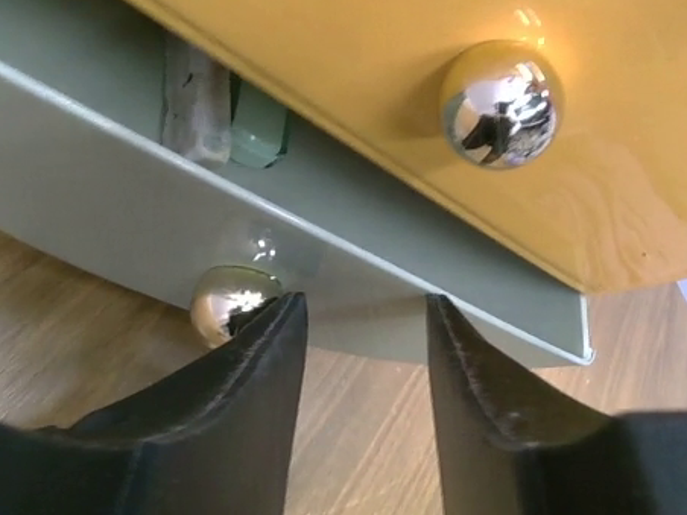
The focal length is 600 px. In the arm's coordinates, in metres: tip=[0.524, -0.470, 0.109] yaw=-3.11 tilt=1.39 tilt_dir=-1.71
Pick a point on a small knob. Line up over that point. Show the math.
Small knob: at (499, 93)
Where the gripper would land: (206, 363)
Offset right in the image ≈ -0.024 m (measured parallel to the ground, though from here the point appears right of the landing spot)
Offset up in the image ≈ 0.018 m
Image right, in the arm's axes = (cos(yaw), sin(yaw)) = (cos(-3.11), sin(-3.11)) = (-1.000, -0.032)
Image up, in the arm's axes = (-sin(yaw), cos(yaw)) = (0.032, -1.000)
Move = offset right * image right + offset up * image up = -0.024 * (-1.000, -0.032) + 0.018 * (0.032, -1.000) = (0.025, -0.017) m
Target = tip + move = (0.524, -0.470) + (0.025, -0.017) = (0.549, -0.487) m
Length of the move = sqrt(0.025^2 + (-0.017)^2) = 0.030 m
Lined up already (within 0.02 m)? 0.030 >= 0.02, so no
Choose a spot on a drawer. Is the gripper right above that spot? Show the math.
Drawer: at (9, 161)
Where the gripper would land: (206, 363)
Offset right in the image ≈ -0.079 m
Offset up in the image ≈ 0.018 m
Image right, in the arm's axes = (cos(yaw), sin(yaw)) = (cos(-3.11), sin(-3.11)) = (-1.000, -0.032)
Image up, in the arm's axes = (-sin(yaw), cos(yaw)) = (0.032, -1.000)
Move = offset right * image right + offset up * image up = -0.079 * (-1.000, -0.032) + 0.018 * (0.032, -1.000) = (0.080, -0.015) m
Target = tip + move = (0.524, -0.470) + (0.080, -0.015) = (0.604, -0.485) m
Length of the move = sqrt(0.080^2 + (-0.015)^2) = 0.081 m
Lined up (within 0.02 m)? 0.081 >= 0.02, so no
